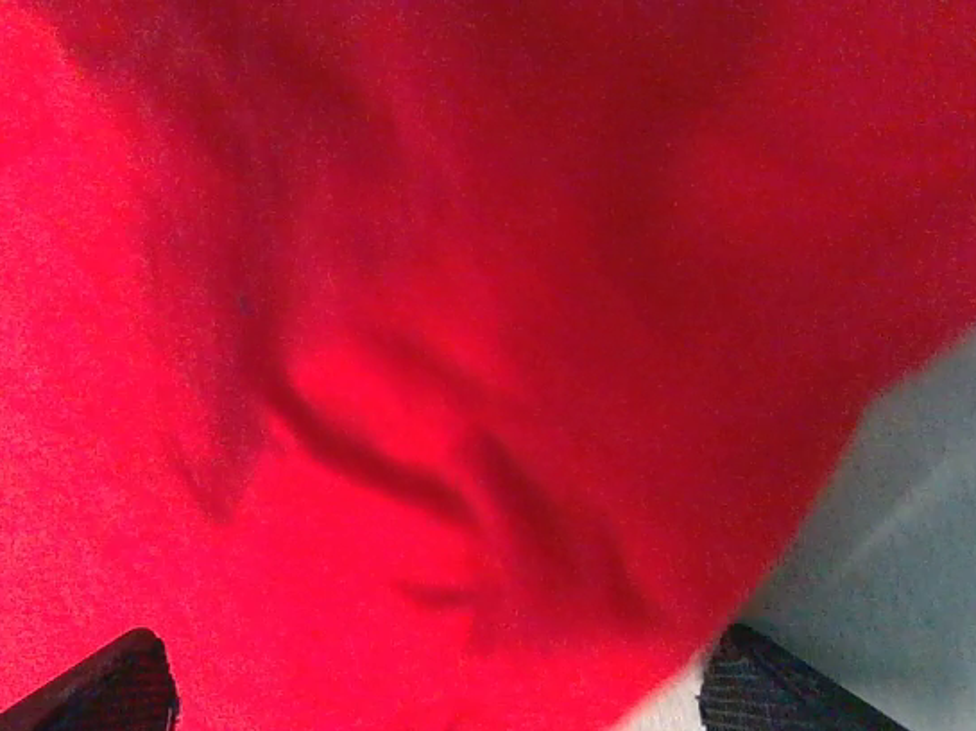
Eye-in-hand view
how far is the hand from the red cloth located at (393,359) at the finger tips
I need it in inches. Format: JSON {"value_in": 1.7}
